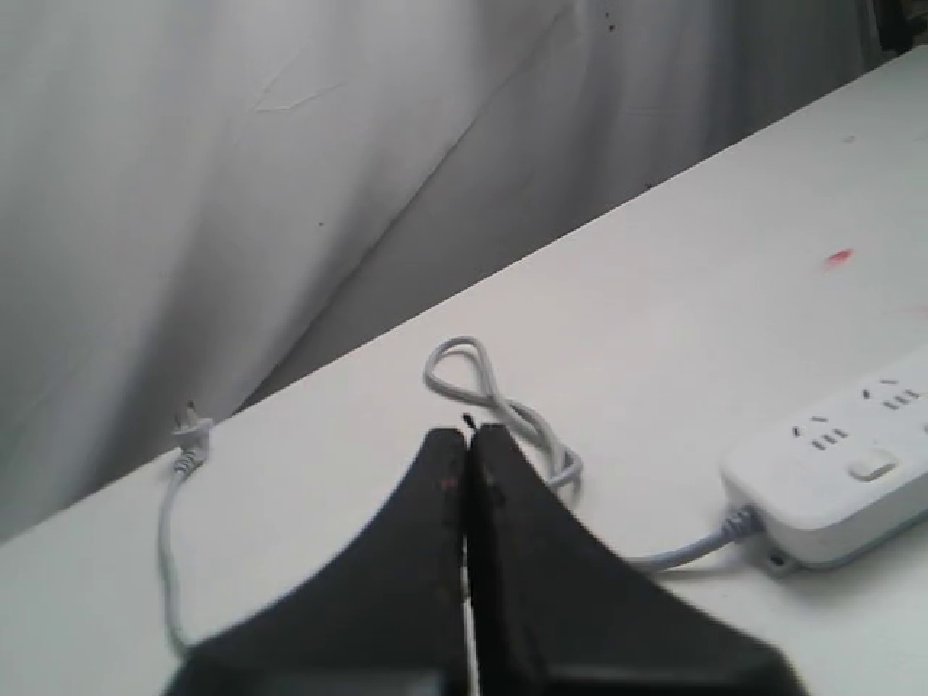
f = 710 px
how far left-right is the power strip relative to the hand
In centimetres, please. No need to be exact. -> My estimate is 17cm to the right.
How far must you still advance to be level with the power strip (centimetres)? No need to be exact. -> Still 16cm.
